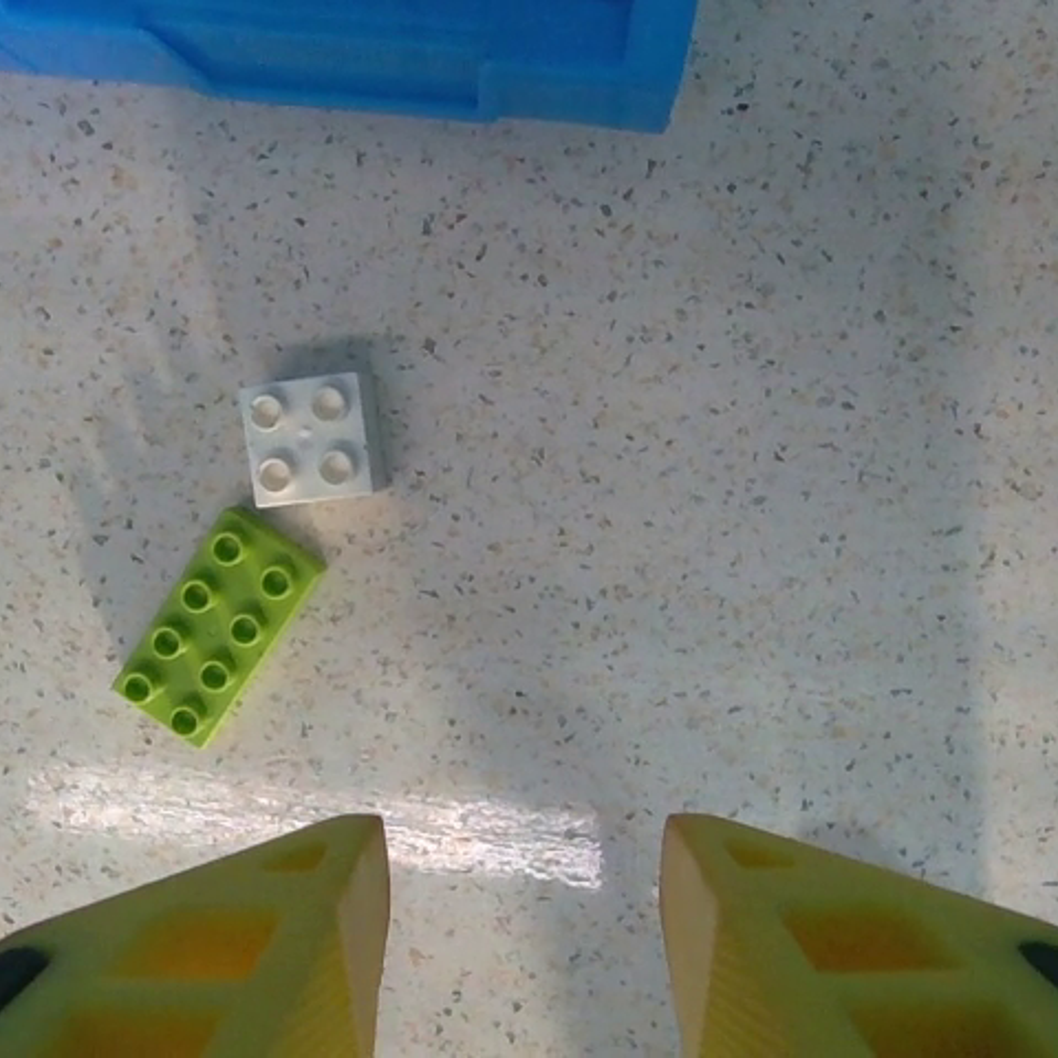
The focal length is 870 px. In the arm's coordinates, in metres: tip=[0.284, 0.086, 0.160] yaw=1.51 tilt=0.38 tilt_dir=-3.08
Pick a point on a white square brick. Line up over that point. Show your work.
White square brick: at (311, 437)
Spot straight below the gripper: (547, 616)
Error right in the picture: about -0.059 m
Error up in the picture: about 0.050 m
Picture right, in the arm's axes = (cos(yaw), sin(yaw)) = (cos(1.51), sin(1.51)) = (0.061, 0.998)
Picture up, in the arm's axes = (-sin(yaw), cos(yaw)) = (-0.998, 0.061)
Move = error right * picture right + error up * picture up = -0.059 * (0.061, 0.998) + 0.050 * (-0.998, 0.061) = (-0.053, -0.056) m
Goal = tip + move = (0.284, 0.086) + (-0.053, -0.056) = (0.231, 0.030) m
Length of the move = sqrt((-0.053)^2 + (-0.056)^2) = 0.077 m
Lined up already (within 0.02 m)? 0.077 >= 0.02, so no
